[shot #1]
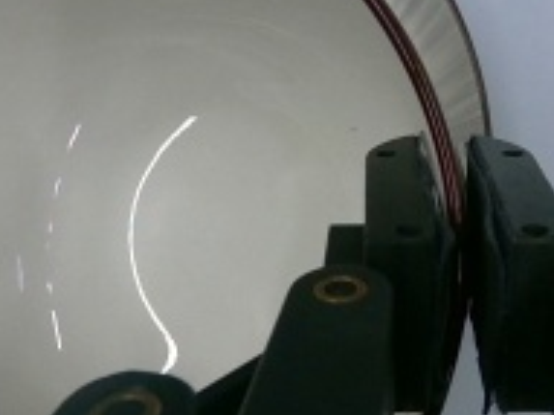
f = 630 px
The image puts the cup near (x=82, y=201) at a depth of 189mm.
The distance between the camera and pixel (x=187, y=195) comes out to 184mm.
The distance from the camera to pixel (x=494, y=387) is 82mm.
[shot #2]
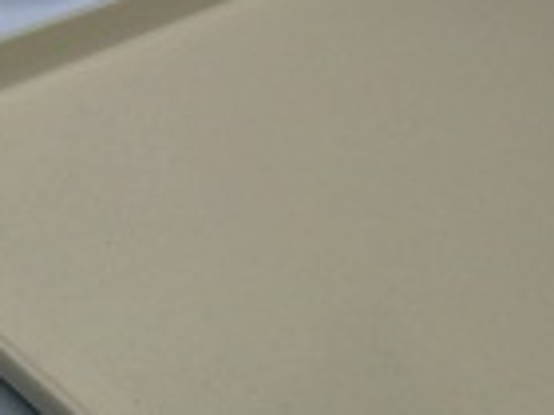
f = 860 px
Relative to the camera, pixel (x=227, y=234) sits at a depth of 196mm.
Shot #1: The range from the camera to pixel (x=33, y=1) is 156mm.
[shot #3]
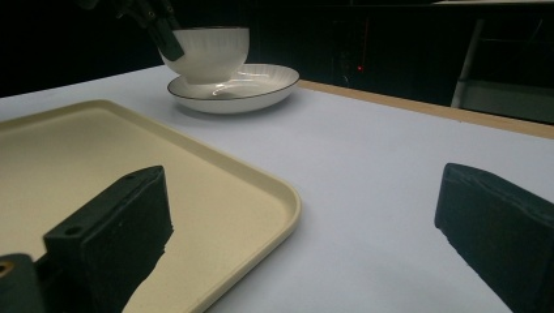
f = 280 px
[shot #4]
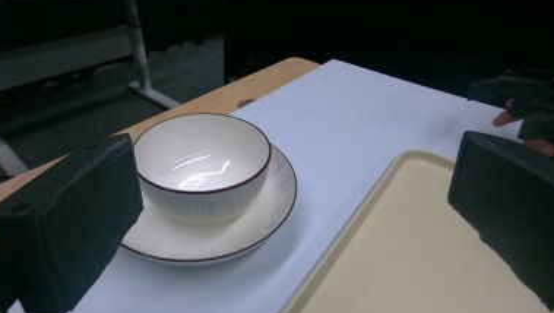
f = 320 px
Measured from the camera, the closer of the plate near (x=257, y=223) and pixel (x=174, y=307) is pixel (x=174, y=307).
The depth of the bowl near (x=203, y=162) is 331mm.
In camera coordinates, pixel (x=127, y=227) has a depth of 81mm.
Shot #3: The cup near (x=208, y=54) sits 344mm from the camera.
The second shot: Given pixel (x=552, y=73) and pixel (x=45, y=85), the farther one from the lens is pixel (x=552, y=73).
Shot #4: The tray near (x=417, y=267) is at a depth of 269mm.
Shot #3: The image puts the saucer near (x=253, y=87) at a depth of 435mm.
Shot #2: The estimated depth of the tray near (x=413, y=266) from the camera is 207mm.
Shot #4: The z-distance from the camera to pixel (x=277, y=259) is 266mm.
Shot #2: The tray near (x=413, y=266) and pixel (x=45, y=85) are 105mm apart.
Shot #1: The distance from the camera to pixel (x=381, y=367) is 63mm.
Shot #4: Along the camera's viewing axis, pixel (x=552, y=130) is 319mm out.
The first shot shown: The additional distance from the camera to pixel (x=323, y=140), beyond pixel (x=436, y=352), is 80mm.
